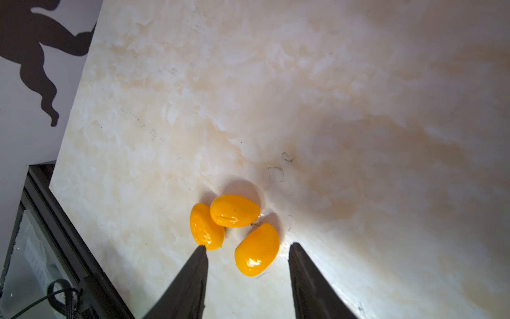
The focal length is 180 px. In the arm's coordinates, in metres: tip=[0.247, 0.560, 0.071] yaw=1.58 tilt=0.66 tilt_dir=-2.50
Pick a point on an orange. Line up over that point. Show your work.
Orange: pixel (255, 253)
Where the gripper would land: (269, 228)
Gap right in the picture ≈ -0.007 m
Gap up in the picture ≈ -0.015 m
Picture right, in the arm's axes = (cos(yaw), sin(yaw)) = (cos(1.58), sin(1.58)) = (-0.009, 1.000)
Picture up, in the arm's axes = (-sin(yaw), cos(yaw)) = (-1.000, -0.009)
Move = gap right · picture right + gap up · picture up = -0.007 · (-0.009, 1.000) + (-0.015) · (-1.000, -0.009) = (0.015, -0.007) m
Target = tip + move = (0.247, 0.560) + (0.015, -0.007) = (0.262, 0.553) m
Length of the move = √(0.015² + (-0.007)²) = 0.017 m
Lined up before moving (within 0.02 m)? 0.017 < 0.02, so yes
